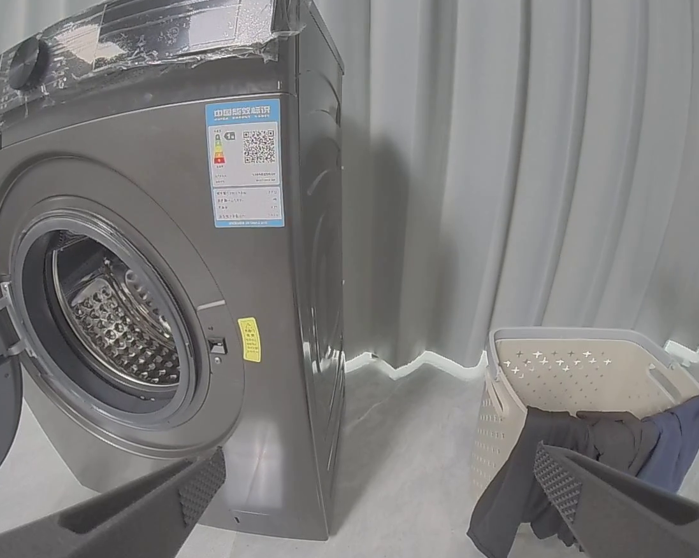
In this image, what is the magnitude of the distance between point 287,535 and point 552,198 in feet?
3.323

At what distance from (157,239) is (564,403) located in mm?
843

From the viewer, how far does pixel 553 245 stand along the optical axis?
2.702ft

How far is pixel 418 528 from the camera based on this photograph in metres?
0.557

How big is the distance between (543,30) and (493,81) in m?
0.212

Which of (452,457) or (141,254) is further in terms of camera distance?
(452,457)

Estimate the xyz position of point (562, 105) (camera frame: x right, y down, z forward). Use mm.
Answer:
(544, -455, 695)

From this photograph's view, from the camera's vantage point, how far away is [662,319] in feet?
3.035

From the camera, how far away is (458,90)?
2.555 ft

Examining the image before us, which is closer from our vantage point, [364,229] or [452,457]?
[452,457]

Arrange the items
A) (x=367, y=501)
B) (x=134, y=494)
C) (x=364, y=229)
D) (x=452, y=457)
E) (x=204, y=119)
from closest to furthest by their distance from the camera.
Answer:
(x=134, y=494) → (x=204, y=119) → (x=367, y=501) → (x=452, y=457) → (x=364, y=229)

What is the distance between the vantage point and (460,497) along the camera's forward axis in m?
0.616

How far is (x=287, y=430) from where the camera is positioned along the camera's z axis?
39.8 cm

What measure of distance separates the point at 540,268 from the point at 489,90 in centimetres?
51.5

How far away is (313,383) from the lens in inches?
15.68

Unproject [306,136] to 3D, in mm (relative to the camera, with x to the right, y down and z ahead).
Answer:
(-43, -141, 313)

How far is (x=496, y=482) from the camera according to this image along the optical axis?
0.422m

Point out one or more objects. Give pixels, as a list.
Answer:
- grey washing machine (145, 284)
